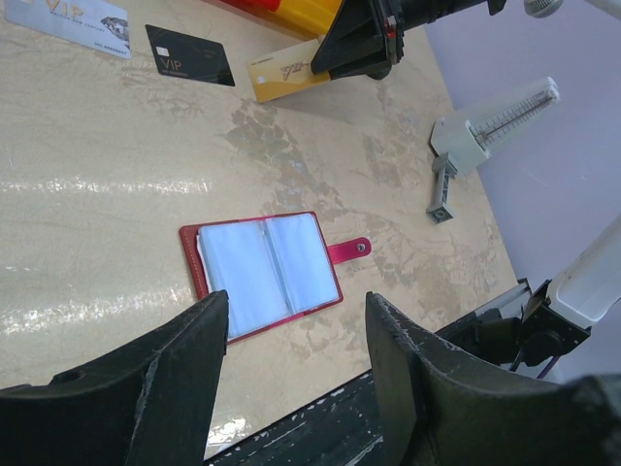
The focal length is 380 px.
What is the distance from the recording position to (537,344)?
0.477 m

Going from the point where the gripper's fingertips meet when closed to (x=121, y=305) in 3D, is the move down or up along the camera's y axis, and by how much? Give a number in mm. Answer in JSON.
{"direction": "down", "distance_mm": 24}

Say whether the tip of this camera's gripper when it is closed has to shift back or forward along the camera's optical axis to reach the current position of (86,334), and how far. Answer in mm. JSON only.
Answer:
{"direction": "forward", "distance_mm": 97}

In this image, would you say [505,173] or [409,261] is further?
[505,173]

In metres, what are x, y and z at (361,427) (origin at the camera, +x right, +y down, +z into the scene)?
(0.044, 0.189, 0.372)

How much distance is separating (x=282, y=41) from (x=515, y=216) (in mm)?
581

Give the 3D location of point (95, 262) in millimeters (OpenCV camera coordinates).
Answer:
(-154, 18, 262)

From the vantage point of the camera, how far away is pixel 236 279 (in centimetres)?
32.1

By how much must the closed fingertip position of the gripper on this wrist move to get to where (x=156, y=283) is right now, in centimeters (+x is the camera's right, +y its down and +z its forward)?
(-11.3, 1.2, 13.7)

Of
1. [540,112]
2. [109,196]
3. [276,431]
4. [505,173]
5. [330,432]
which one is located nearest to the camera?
[109,196]

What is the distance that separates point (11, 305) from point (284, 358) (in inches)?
8.13

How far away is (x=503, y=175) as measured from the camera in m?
0.786

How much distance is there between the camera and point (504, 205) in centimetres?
79.2

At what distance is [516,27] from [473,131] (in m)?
0.278

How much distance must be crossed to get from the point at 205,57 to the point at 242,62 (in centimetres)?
4.8

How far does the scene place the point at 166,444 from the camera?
3.28 inches

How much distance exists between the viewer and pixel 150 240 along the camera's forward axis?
0.293m

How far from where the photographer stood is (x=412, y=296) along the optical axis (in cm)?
50.8

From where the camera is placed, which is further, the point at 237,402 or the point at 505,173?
the point at 505,173

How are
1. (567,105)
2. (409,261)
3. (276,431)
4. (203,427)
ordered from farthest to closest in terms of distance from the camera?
(567,105) > (409,261) > (276,431) > (203,427)

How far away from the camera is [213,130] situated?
0.366m

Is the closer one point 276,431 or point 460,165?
point 276,431

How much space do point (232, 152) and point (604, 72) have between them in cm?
68.2

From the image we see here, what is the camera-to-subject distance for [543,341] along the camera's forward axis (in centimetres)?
47.1

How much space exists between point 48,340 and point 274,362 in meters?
0.171

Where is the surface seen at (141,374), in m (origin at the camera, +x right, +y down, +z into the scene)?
(-0.034, 0.027, 0.072)

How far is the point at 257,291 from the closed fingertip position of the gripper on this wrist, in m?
0.190
